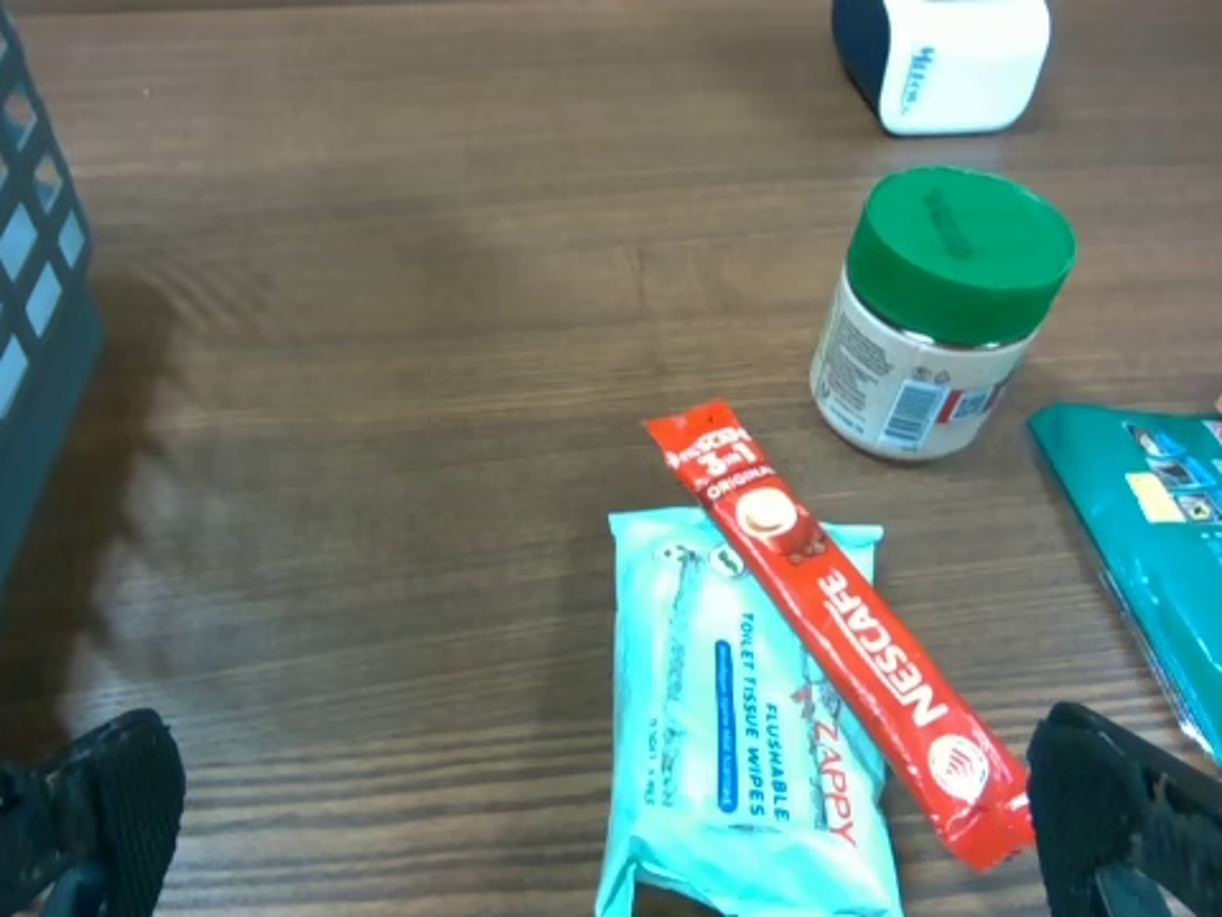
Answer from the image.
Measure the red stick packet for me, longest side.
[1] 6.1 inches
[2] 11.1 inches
1

